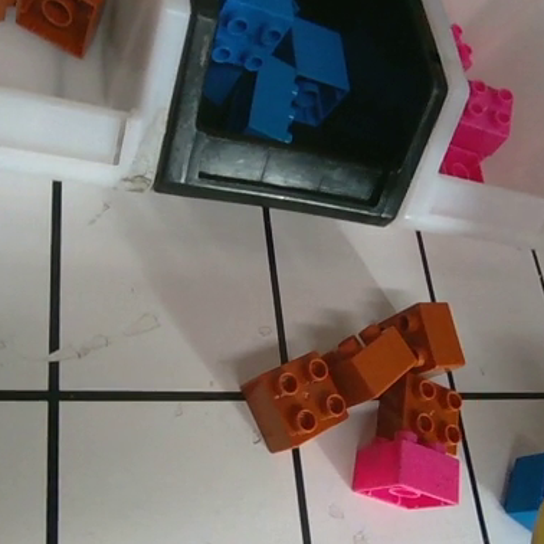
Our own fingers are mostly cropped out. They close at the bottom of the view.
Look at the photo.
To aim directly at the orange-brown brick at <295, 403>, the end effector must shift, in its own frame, down.
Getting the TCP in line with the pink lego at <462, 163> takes 0.124 m right and 0.006 m up.
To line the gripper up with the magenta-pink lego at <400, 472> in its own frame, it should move 0.060 m right and 0.083 m down.
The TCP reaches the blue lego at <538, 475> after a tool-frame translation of 0.141 m right, 0.119 m down and 0.144 m forward.
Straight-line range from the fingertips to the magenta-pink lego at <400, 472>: 0.148 m.
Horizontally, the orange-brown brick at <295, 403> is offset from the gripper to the right.
